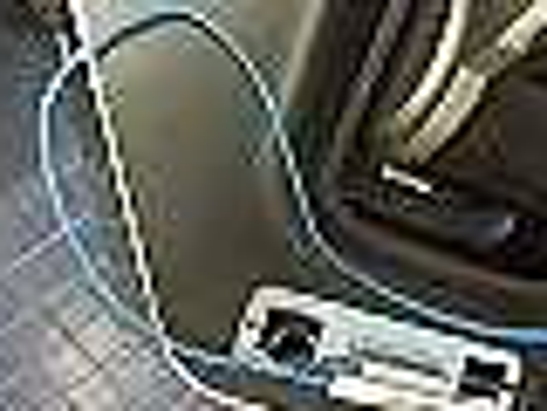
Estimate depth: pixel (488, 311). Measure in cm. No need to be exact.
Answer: About 44 centimetres from the camera.
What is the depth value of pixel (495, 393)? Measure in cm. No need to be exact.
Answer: Somewhere near 45 centimetres.
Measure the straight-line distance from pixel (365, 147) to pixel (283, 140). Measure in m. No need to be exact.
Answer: ~0.05 metres
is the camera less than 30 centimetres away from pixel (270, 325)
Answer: nope
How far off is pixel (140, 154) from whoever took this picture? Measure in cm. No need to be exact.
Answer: I'd estimate 35 centimetres.
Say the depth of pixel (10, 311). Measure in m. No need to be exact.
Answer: It's 0.68 metres away.
